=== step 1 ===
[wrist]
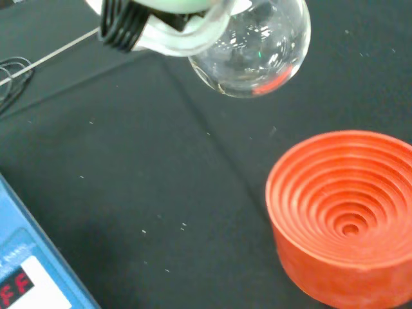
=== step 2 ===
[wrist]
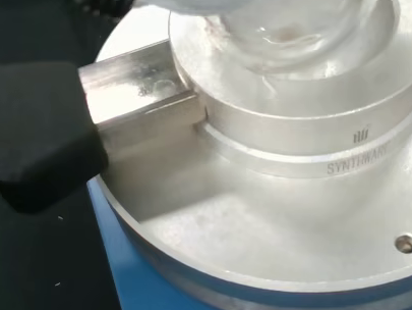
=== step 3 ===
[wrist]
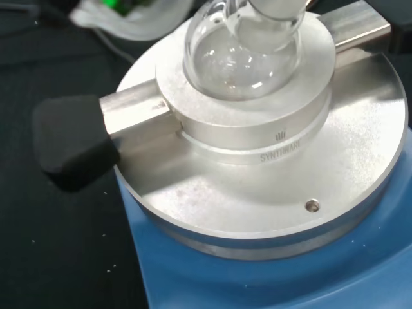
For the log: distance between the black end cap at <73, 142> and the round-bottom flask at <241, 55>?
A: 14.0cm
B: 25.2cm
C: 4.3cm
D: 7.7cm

D

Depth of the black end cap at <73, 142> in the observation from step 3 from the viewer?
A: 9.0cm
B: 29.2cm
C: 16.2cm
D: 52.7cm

C

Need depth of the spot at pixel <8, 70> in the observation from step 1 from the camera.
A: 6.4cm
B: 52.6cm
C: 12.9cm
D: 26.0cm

B

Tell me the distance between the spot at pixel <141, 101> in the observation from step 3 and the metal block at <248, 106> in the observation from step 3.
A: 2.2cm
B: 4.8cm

B

